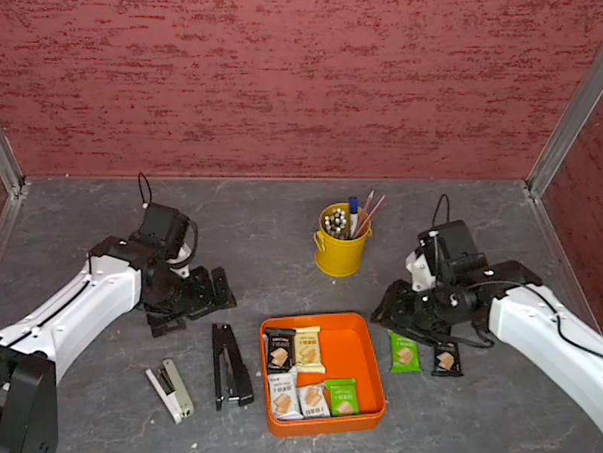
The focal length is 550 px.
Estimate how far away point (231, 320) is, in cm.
101.0
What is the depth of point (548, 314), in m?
0.559
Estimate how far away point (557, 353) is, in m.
0.530
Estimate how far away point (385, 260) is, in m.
1.108
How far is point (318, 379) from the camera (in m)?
0.927
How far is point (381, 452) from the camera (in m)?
0.866
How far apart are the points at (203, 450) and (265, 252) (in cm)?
40.8
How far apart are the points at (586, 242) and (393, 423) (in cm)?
57.6
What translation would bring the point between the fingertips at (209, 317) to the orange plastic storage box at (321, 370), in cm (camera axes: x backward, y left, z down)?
-4.4, -18.9, 9.9
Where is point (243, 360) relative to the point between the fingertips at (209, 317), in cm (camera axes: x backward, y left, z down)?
-4.6, -5.4, 8.3
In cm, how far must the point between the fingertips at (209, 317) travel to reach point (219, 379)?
11.1
